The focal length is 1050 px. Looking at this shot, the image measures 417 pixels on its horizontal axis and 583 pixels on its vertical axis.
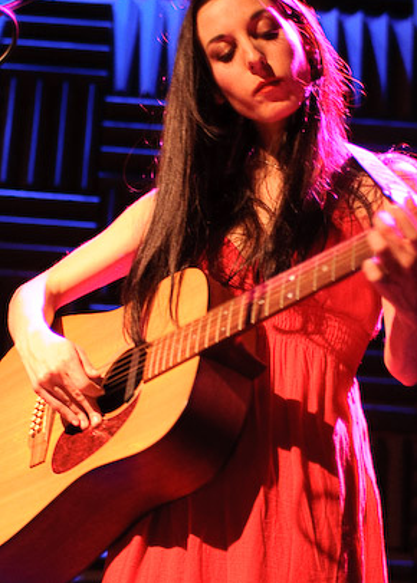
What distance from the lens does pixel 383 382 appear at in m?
3.51

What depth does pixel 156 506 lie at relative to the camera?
5.96 feet

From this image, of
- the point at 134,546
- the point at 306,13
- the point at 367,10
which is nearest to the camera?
the point at 134,546

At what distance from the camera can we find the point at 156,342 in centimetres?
196

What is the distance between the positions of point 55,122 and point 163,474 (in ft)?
7.30

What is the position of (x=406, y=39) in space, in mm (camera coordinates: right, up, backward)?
(725, 923, -3863)

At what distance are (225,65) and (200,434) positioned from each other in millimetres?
768

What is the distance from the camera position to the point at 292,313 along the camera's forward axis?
1.88m

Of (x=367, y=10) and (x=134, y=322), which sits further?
(x=367, y=10)

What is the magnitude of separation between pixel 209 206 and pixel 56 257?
1636 millimetres

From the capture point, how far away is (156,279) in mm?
2039

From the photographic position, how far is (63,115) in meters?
3.73

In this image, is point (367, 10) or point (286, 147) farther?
point (367, 10)

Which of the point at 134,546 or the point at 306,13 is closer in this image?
the point at 134,546

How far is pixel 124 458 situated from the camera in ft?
5.83

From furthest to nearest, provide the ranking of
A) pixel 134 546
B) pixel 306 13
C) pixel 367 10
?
pixel 367 10 > pixel 306 13 > pixel 134 546

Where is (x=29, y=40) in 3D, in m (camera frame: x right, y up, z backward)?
(-0.63, 0.88, -3.79)

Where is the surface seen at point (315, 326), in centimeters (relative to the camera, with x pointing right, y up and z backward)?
(19, -6, -187)

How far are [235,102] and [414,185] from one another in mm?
389

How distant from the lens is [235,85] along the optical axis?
6.69 ft

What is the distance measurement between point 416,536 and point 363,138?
1401 millimetres

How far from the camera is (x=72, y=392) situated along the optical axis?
6.78ft

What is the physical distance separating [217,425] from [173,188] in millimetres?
551
